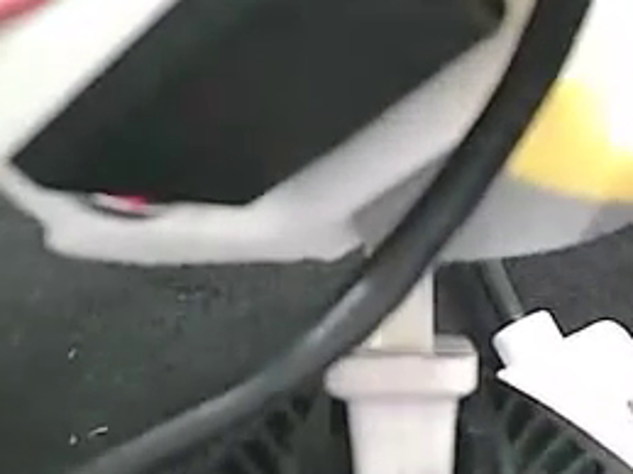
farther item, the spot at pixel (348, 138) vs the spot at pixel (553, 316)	the spot at pixel (553, 316)
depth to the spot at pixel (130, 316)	7.8 inches
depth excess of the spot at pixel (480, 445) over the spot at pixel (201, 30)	1.9 inches
